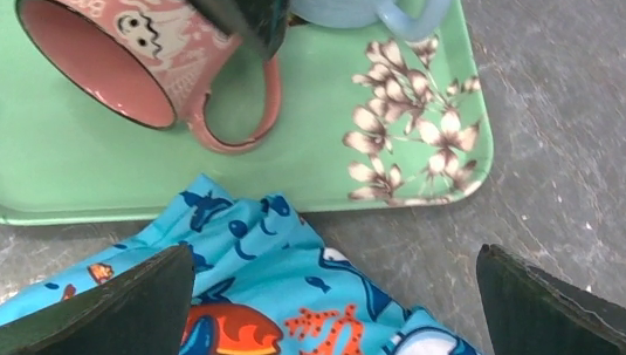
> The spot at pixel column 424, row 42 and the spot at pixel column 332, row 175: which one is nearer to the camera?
The closer one is the spot at pixel column 332, row 175.
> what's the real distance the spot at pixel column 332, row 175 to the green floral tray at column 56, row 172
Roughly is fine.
Roughly 15cm in a straight line.
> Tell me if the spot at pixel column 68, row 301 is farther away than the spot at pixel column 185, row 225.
No
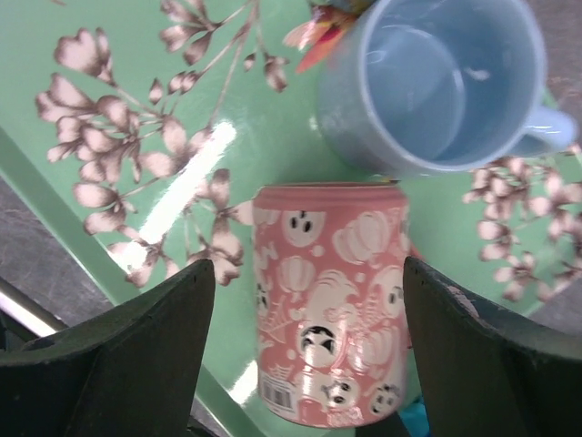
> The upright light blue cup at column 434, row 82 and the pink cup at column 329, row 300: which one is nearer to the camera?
The closer one is the pink cup.
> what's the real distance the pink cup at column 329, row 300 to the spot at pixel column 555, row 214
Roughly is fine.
Roughly 20cm in a straight line.
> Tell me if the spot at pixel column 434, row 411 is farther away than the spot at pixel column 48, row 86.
No
